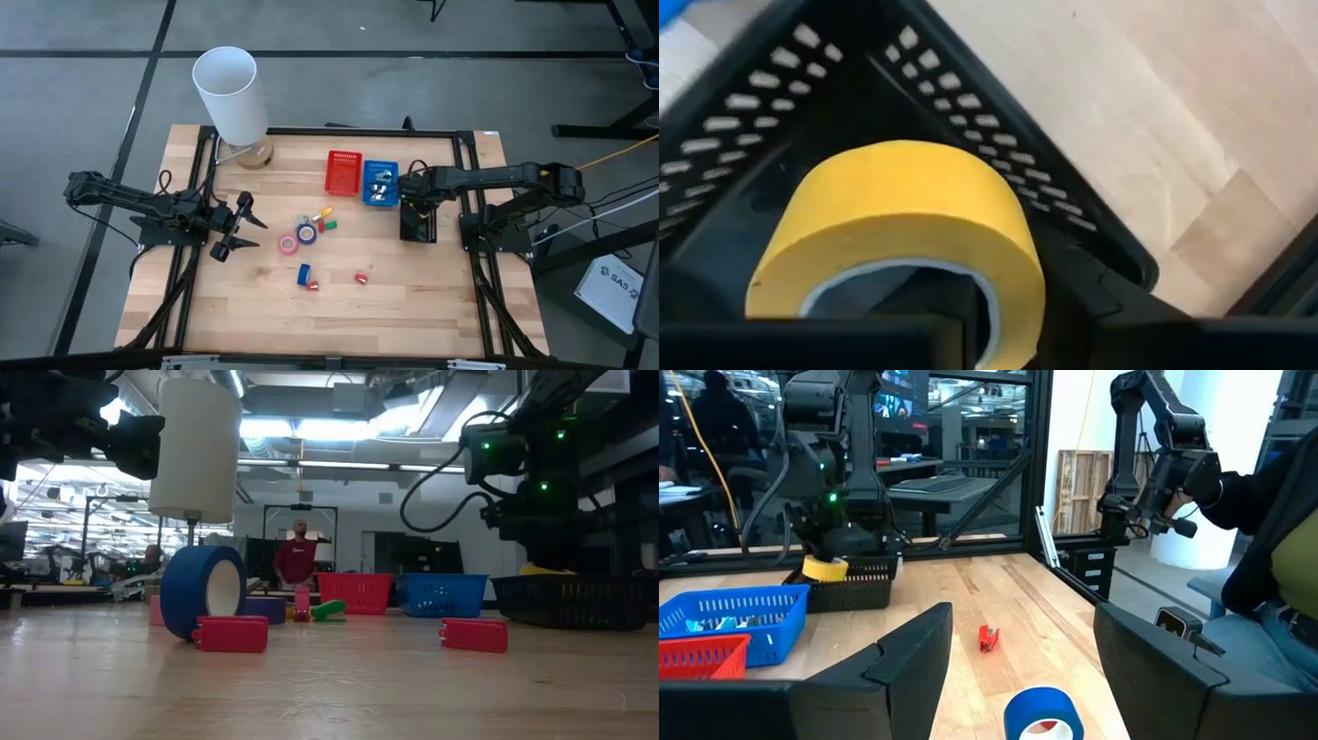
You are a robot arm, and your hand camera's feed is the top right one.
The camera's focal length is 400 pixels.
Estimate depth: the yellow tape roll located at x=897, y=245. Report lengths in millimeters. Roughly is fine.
67 millimeters
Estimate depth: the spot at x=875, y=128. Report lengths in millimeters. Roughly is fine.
129 millimeters
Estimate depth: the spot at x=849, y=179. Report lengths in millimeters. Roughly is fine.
73 millimeters
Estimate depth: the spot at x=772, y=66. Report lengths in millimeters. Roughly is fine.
82 millimeters
